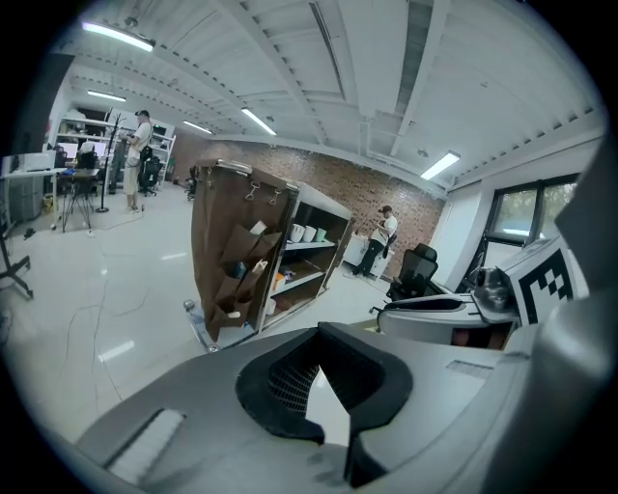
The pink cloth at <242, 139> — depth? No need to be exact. This photo doesn't show any pink cloth.
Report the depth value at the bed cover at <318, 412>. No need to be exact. I'd need a view that shows the bed cover, and this one doesn't.
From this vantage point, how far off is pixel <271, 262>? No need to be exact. 27 inches
